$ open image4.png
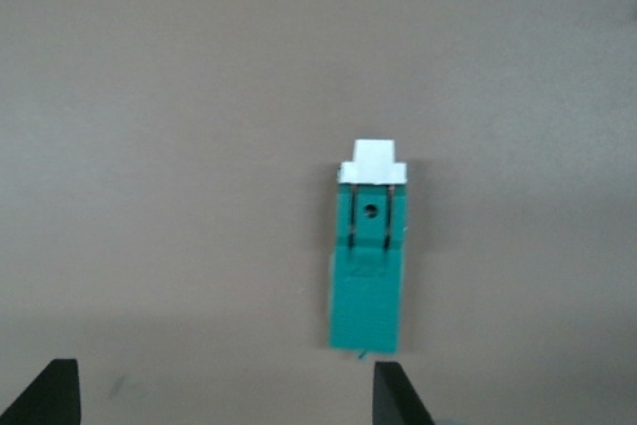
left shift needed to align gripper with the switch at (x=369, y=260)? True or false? false
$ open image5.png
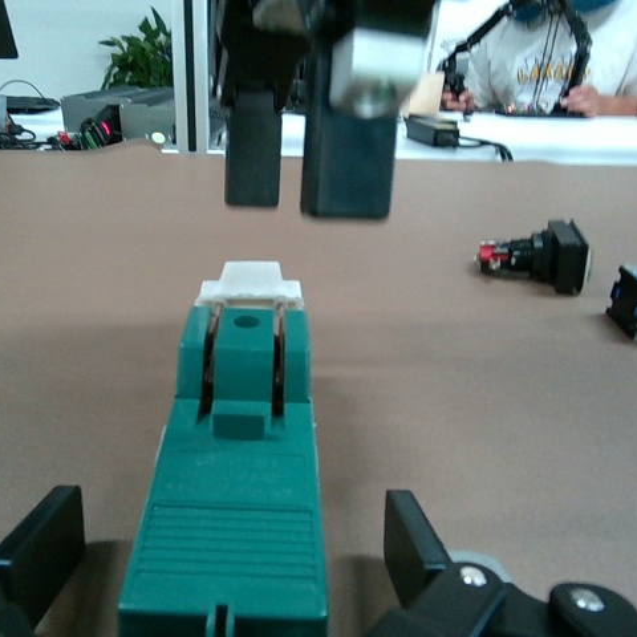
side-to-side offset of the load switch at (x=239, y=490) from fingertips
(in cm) right by 0.4 centimeters
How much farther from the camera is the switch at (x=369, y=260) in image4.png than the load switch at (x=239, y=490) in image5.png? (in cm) 19.0 centimeters
